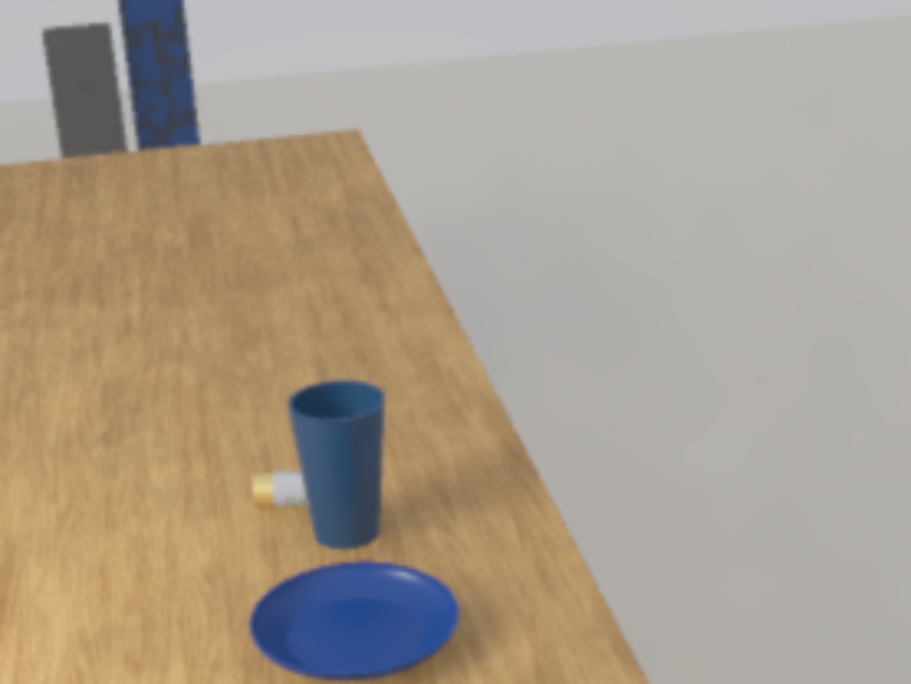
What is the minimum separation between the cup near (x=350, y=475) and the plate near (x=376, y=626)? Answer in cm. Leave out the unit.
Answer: 4.7
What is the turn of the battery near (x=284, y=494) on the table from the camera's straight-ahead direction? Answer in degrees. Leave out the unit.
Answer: 87
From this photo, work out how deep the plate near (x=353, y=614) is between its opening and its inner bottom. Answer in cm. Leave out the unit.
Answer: 1.6
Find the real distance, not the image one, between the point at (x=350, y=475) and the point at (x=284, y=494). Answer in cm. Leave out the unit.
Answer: 9.6
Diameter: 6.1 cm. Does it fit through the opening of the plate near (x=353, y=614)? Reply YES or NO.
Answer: YES
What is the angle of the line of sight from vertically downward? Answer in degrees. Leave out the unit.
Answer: 67
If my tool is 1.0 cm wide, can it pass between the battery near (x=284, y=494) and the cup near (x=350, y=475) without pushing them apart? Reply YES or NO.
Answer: YES
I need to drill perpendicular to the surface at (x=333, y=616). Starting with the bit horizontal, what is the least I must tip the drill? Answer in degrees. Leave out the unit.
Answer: 88
